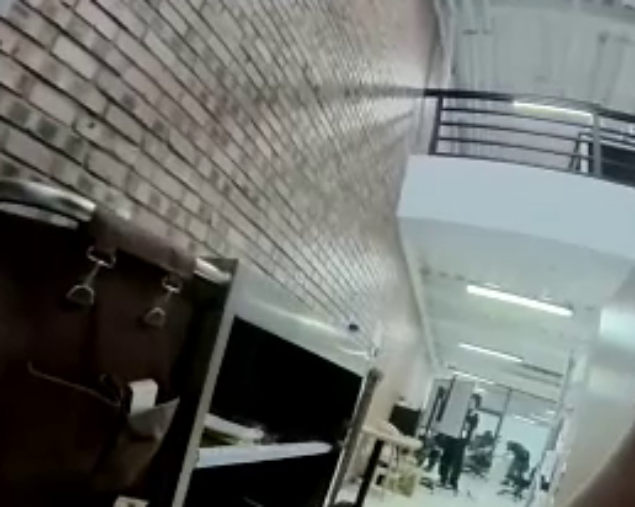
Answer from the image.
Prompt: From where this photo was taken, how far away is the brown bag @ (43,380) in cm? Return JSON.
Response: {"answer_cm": 28.5}

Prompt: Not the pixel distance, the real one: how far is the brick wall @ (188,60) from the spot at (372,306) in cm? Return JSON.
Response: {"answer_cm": 241.6}

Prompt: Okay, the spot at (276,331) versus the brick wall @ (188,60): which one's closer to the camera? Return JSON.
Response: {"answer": "spot at (276,331)"}

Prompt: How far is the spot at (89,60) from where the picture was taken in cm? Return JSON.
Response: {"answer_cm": 76.6}

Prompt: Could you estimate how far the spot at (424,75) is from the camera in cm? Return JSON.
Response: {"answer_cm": 388.5}

